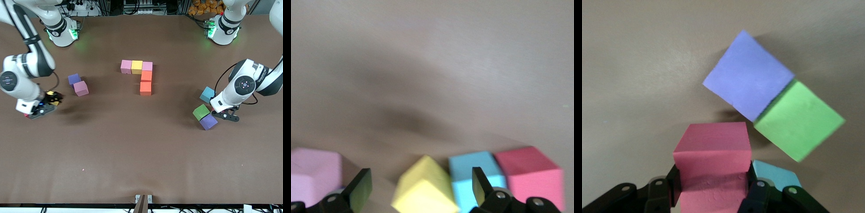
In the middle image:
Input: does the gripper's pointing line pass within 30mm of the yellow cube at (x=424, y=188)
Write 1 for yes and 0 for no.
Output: 0
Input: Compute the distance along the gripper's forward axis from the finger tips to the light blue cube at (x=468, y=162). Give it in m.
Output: 0.07m
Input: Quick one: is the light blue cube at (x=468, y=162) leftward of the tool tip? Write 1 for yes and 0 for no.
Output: 0
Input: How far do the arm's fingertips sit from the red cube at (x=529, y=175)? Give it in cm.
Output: 13cm
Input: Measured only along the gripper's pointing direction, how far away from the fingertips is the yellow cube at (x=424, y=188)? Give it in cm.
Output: 4cm
